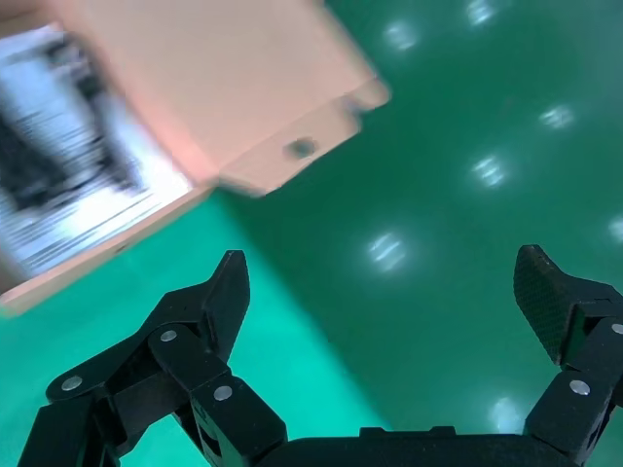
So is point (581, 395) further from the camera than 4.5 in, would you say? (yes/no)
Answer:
No
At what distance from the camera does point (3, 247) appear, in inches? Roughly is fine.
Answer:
15 in
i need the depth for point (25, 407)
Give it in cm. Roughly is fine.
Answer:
36 cm
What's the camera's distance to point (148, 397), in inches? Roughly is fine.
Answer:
4 in
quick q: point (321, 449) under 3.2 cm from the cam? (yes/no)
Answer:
No
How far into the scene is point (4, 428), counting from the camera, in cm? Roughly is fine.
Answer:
35 cm
